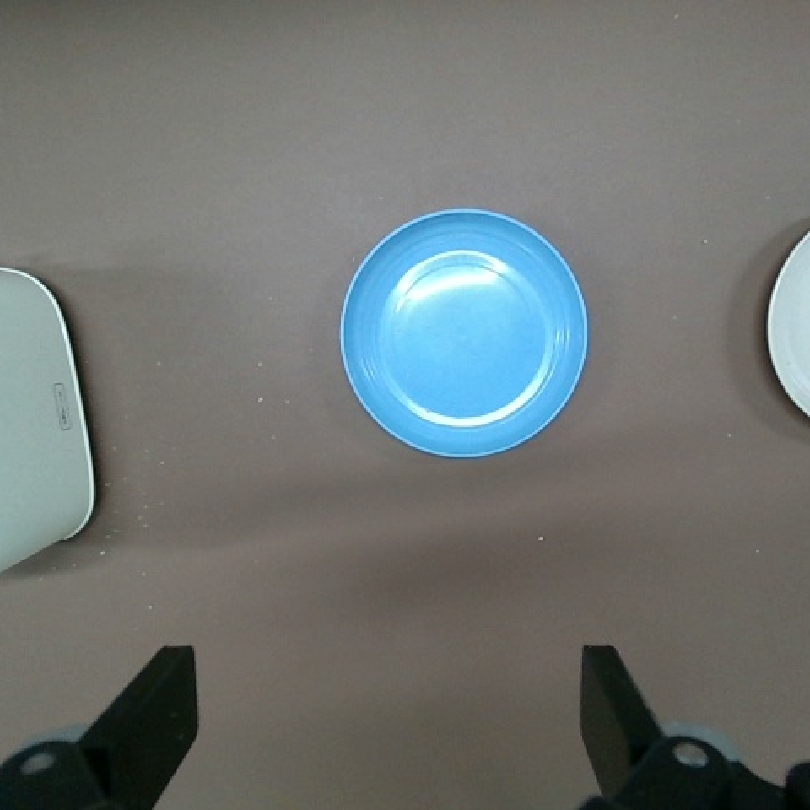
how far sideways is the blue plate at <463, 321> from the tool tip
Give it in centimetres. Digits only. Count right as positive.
+3.5
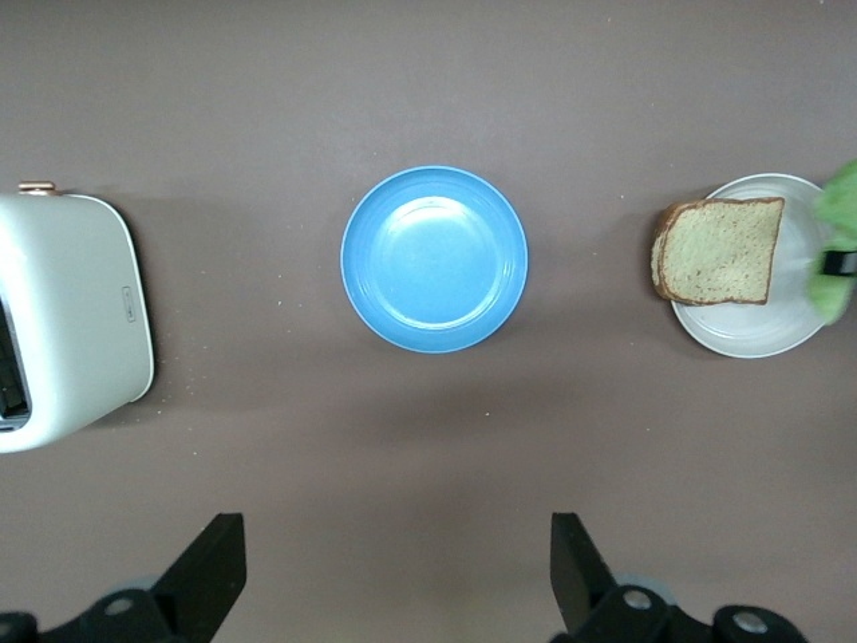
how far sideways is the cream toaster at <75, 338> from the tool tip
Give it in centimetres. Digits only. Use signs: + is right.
-31.1
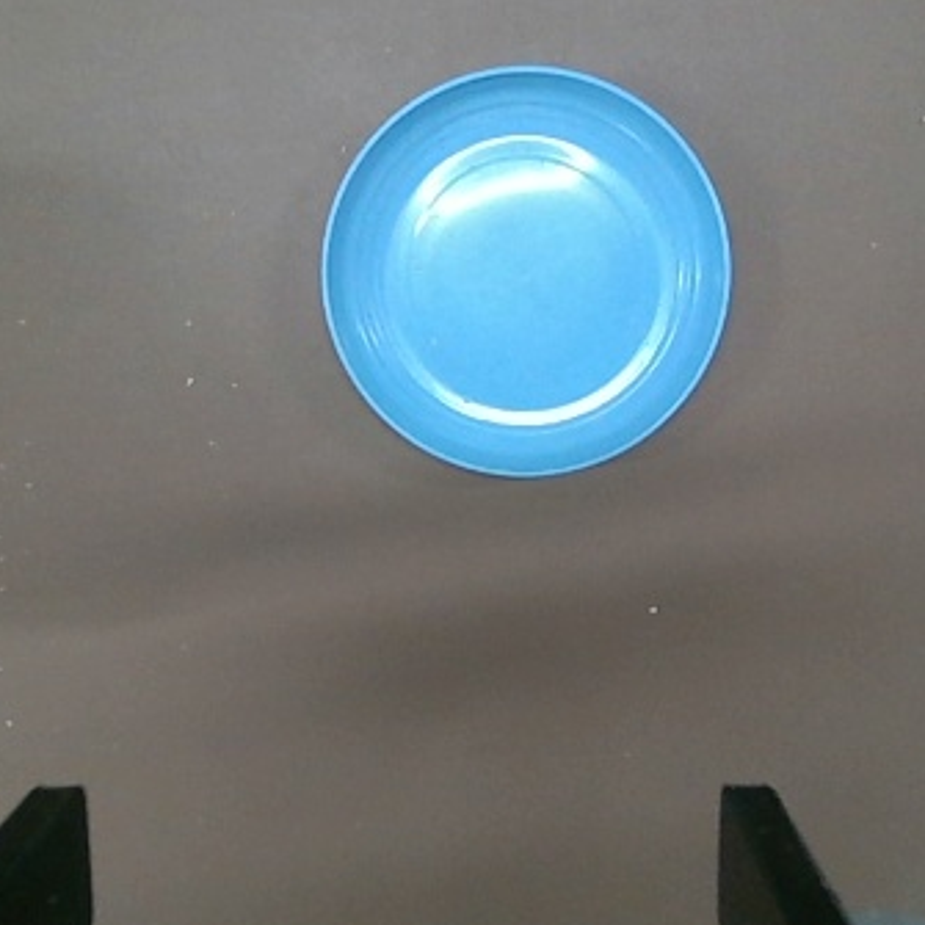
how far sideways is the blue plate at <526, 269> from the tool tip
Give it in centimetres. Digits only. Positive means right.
+3.4
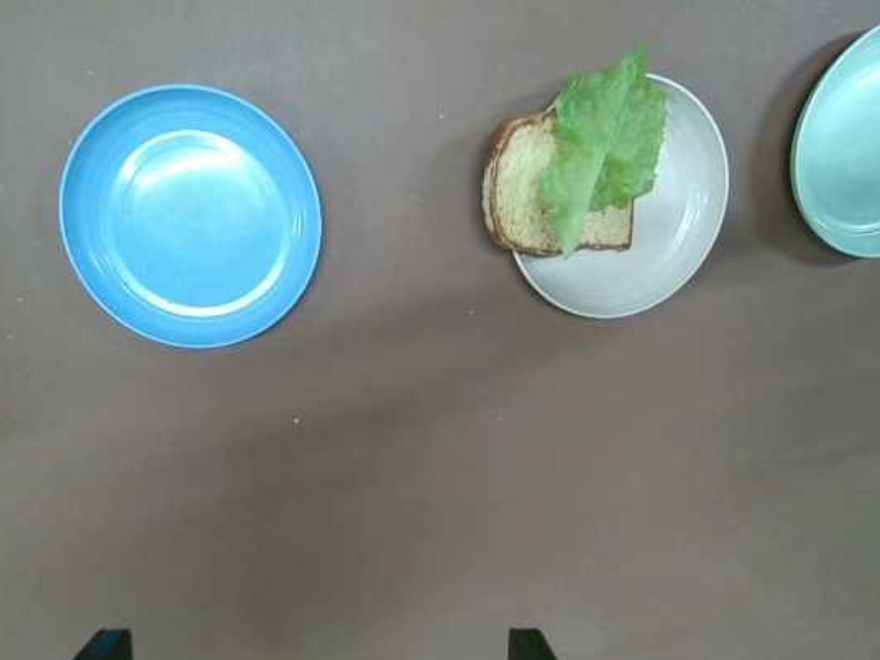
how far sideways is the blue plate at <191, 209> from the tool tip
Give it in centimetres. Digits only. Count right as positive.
-12.8
